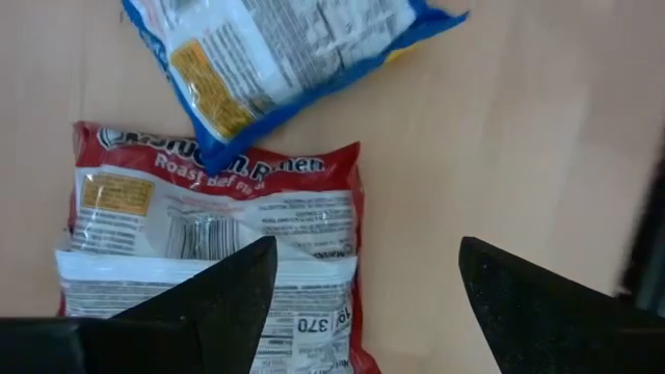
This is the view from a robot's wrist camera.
Prompt: Find the distance between the red-white packet at 213,249 and the camera. No need to be exact.
Response: Around 0.15 meters

Prompt: The point at 532,113 closer than the blue packet at 281,57? Answer yes or no.
Response: No

Prompt: Tell me the distance from the camera to the point at 81,204. No need to be exact.
Response: Around 0.14 meters

Prompt: Measure the blue packet at 281,57 to the red-white packet at 213,249, straight line. No need to be exact.
Response: Around 0.09 meters

Prompt: What is the distance between the point at 259,27 and the point at 565,19, measured point to point? No need to be exact.
Response: Around 0.15 meters

Prompt: What's the camera's distance to the point at 565,19? No need to be exact.
Response: Around 0.16 meters

Prompt: Tell which is farther away: the point at 485,271 or the point at 259,27.
Response: The point at 259,27

Prompt: How far away does the point at 223,233 sit from the point where this was shot? No need to be exact.
Response: Around 0.15 meters

